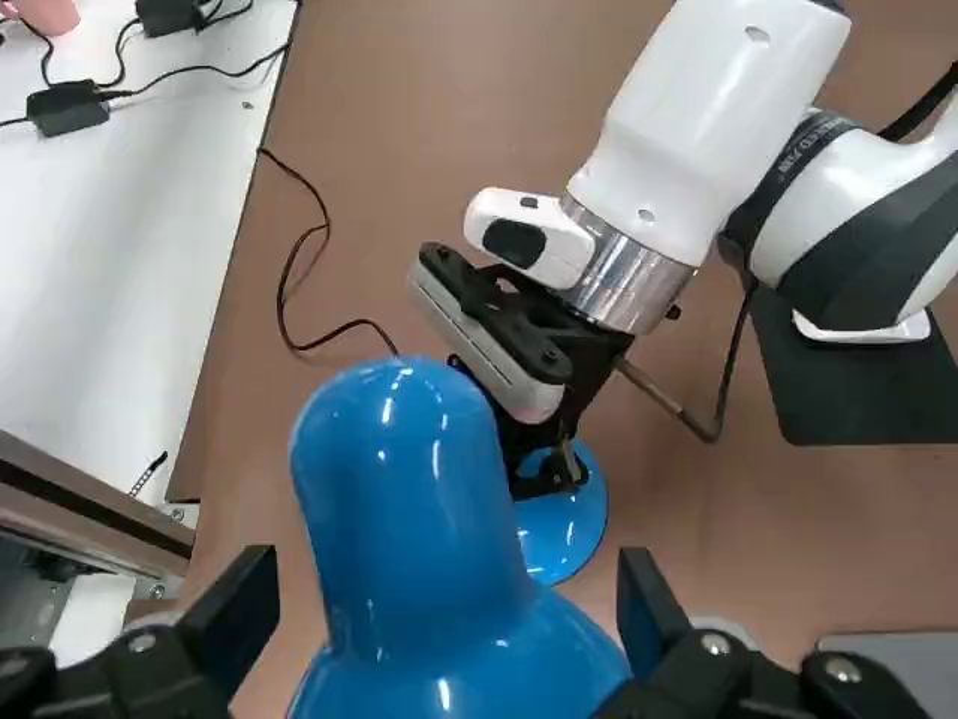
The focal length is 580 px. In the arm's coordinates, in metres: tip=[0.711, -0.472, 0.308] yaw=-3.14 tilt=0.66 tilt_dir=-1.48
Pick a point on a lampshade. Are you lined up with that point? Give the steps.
Lampshade: at (428, 554)
Where the gripper would land if lowered vertically: (451, 556)
Gap right in the picture ≈ -0.003 m
Gap up in the picture ≈ -0.004 m
Picture right, in the arm's axes = (cos(yaw), sin(yaw)) = (cos(-3.14), sin(-3.14)) = (-1.000, -0.002)
Picture up, in the arm's axes = (-sin(yaw), cos(yaw)) = (0.002, -1.000)
Move = gap right * picture right + gap up * picture up = -0.003 * (-1.000, -0.002) + (-0.004) * (0.002, -1.000) = (0.003, 0.004) m
Goal = tip + move = (0.711, -0.472) + (0.003, 0.004) = (0.714, -0.468) m
Length of the move = sqrt(0.003^2 + 0.004^2) = 0.005 m
Lined up (within 0.02 m)? 0.005 < 0.02, so yes
